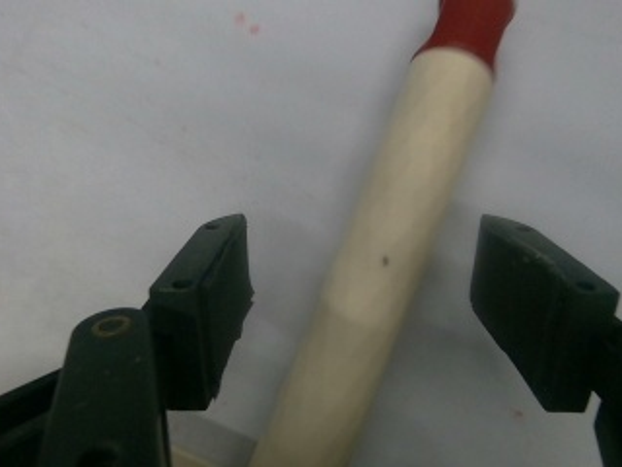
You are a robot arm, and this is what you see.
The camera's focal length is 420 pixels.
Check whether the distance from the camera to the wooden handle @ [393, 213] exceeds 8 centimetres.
yep

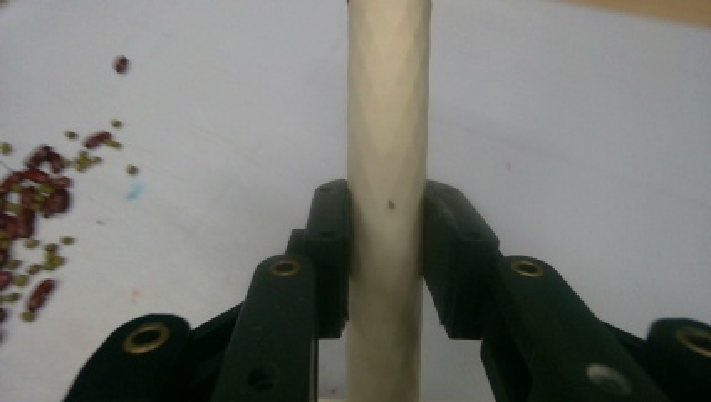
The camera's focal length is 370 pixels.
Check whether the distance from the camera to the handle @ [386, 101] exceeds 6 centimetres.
yep

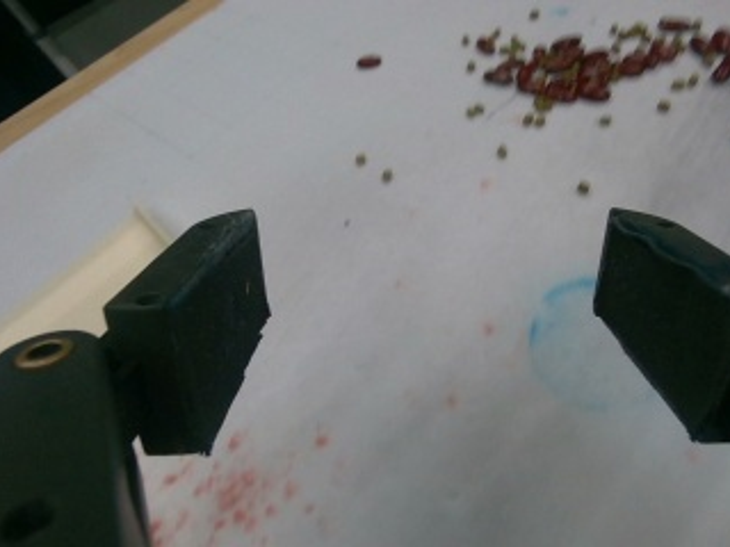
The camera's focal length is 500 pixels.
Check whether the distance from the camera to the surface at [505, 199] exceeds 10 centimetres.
yep

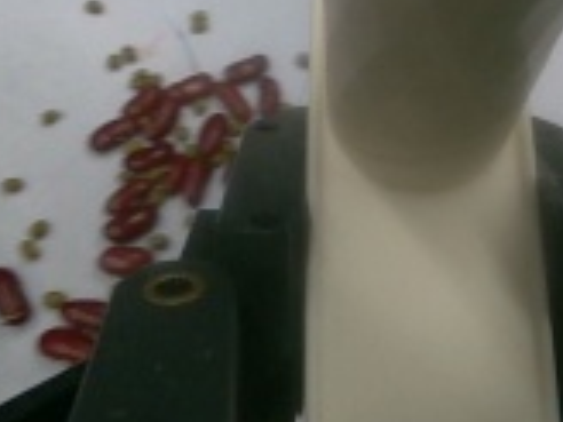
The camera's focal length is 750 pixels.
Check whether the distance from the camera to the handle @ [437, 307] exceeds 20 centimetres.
nope

